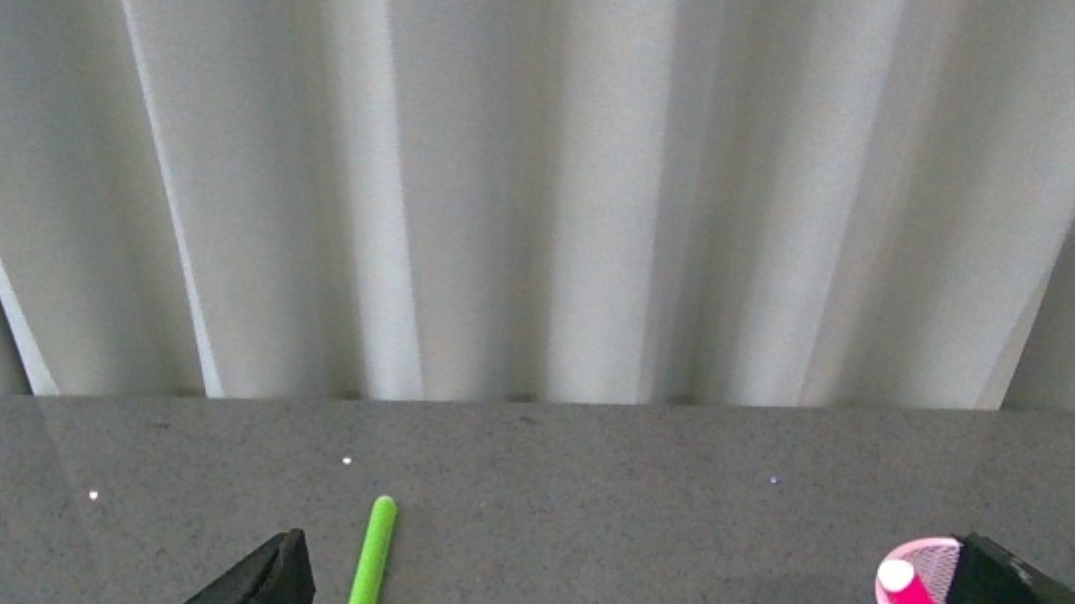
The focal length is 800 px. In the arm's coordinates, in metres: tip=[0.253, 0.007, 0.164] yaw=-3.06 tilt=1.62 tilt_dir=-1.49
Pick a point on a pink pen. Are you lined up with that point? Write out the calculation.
Pink pen: at (908, 597)
Spot straight below the gripper: below the image
Gap right in the image ≈ 0.156 m
Gap up in the image ≈ 0.194 m
Image right, in the arm's axes = (cos(yaw), sin(yaw)) = (cos(-3.06), sin(-3.06)) = (-0.997, -0.082)
Image up, in the arm's axes = (-sin(yaw), cos(yaw)) = (0.082, -0.997)
Move = gap right × image right + gap up × image up = 0.156 × (-0.997, -0.082) + 0.194 × (0.082, -0.997) = (-0.140, -0.206) m
Goal = tip + move = (0.253, 0.007) + (-0.140, -0.206) = (0.113, -0.199) m
Length of the move = √((-0.140)² + (-0.206)²) = 0.249 m
Lined up (within 0.02 m)? 0.249 ≥ 0.02, so no
